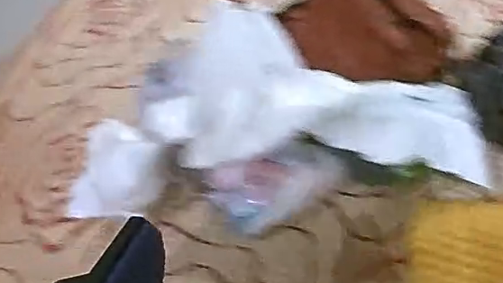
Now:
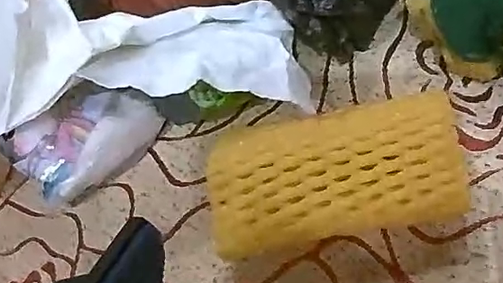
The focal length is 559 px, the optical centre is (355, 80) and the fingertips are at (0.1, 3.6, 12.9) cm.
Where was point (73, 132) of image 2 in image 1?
[267, 174]
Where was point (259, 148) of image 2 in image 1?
[459, 223]
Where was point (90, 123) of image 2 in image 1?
[287, 169]
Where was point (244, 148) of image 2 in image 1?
[446, 221]
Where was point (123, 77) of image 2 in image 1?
[342, 139]
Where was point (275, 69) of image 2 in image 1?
[471, 154]
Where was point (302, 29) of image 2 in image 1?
[490, 121]
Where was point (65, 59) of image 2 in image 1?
[291, 112]
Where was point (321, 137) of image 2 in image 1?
out of view
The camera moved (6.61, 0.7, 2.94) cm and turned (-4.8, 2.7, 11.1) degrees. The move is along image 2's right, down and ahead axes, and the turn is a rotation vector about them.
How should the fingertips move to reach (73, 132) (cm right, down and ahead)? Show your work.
Match in image 1: (267, 174)
Lens distortion: too large to triangulate
Estimated depth ≈ 17.9 cm
Right of the camera ≈ -10.0 cm
Down from the camera ≈ 1.8 cm
Offset = (right, down, depth) − fingertips = (-10.0, 1.8, 17.9) − (0.1, 3.6, 12.9) = (-10.1, -1.8, 5.0) cm
Between the fingers? no
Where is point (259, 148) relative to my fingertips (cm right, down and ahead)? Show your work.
Match in image 1: (459, 223)
Lens distortion: small
Without the rotation = (459, 223) rotated by (4.8, -2.7, -11.1) degrees = (451, 154)
Parallax in x = 451 − 259 = 192 px
Pixels from centre = 451 − 355 = 96 px
Depth = (focal length × move right − pixels from centre × move ahead) ÷ parallax = (559 × 6.61 − 96 × 2.94) ÷ 192 = (3694.99 − 282.24) ÷ 192 = 3412.75 ÷ 192 = 17.8 cm
Right of the camera = (x − centre x) × depth ÷ focal length = (259 − 355) × 17.8 ÷ 559 = -3.1 cm
Down from the camera = (y − centre y) × depth ÷ focal length = (148 − 80) × 17.8 ÷ 559 = 2.2 cm
Offset = (right, down, depth) − fingertips = (-3.1, 2.2, 17.8) − (0.1, 3.6, 12.9) = (-3.2, -1.4, 4.9) cm
Between the fingers? no
